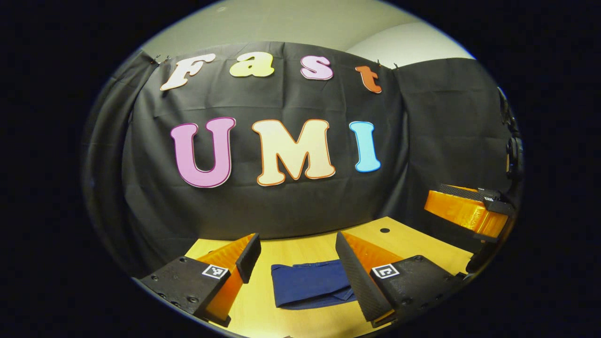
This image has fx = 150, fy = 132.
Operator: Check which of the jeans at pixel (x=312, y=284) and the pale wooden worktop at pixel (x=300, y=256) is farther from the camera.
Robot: The pale wooden worktop
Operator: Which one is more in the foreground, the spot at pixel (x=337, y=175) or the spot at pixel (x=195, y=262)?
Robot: The spot at pixel (x=195, y=262)
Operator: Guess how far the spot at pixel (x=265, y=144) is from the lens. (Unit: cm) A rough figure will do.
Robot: 54 cm
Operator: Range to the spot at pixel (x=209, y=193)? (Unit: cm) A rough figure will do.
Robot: 53 cm
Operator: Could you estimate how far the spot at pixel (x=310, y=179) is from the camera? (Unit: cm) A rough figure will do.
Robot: 61 cm
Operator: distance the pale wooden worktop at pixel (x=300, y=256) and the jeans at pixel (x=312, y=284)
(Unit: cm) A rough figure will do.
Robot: 18 cm
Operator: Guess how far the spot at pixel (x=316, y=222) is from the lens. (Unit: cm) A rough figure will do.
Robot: 67 cm
